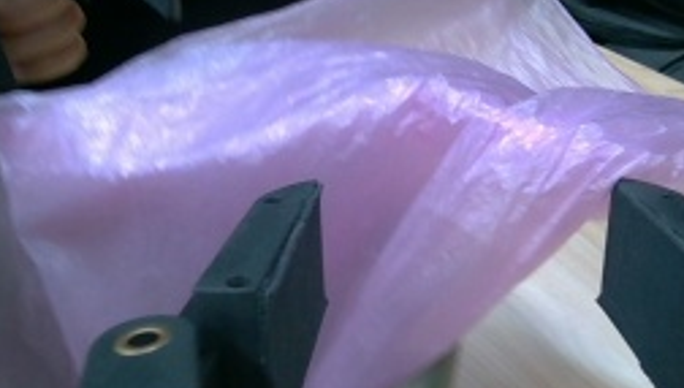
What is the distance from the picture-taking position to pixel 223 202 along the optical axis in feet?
0.549

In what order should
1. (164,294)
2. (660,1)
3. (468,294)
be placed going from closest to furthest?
(468,294), (164,294), (660,1)

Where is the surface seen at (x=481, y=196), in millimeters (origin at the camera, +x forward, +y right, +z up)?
(131, 32, -1)

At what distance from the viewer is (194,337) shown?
0.064m

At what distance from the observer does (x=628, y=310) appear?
0.085 metres

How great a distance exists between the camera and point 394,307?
13.7 centimetres

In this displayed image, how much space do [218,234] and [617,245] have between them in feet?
0.368

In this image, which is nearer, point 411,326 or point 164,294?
point 411,326

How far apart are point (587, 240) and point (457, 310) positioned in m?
0.282

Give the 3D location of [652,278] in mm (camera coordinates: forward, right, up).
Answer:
(77, 43, -12)

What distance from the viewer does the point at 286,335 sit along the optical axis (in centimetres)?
7.6

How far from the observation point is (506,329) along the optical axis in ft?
1.137

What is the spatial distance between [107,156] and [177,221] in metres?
0.027

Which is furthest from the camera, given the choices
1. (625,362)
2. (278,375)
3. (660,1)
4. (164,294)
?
(660,1)

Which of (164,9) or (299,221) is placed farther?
(164,9)

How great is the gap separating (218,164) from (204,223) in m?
0.018

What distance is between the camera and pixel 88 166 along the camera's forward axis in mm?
173

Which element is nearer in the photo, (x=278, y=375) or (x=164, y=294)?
(x=278, y=375)

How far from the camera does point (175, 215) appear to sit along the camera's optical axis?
6.68 inches

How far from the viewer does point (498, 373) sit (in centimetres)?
32.8

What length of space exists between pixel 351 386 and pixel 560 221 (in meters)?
0.063

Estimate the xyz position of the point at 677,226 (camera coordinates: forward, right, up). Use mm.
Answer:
(75, 45, -4)

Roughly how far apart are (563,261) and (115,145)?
29.1 centimetres
